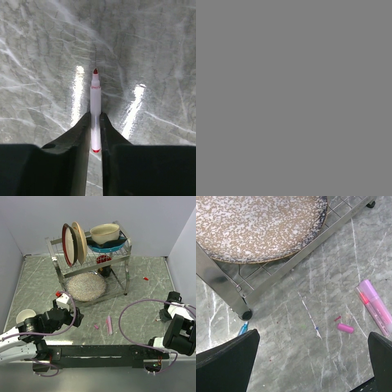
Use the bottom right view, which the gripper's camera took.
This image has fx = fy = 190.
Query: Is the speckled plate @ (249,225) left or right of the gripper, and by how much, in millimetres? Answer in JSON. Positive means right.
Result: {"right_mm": -121}
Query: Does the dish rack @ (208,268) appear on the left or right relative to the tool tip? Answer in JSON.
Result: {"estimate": "left"}
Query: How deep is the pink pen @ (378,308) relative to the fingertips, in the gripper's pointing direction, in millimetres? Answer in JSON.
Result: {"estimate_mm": 167}
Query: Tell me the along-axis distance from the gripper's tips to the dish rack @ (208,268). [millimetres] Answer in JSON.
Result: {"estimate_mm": 64}
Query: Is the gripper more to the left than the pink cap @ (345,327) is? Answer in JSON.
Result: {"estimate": true}
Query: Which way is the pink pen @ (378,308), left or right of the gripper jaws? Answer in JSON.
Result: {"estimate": "right"}
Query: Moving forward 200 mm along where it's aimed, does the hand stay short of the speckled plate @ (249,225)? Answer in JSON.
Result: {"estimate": true}
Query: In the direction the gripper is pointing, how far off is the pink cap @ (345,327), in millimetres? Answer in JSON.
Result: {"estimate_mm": 127}
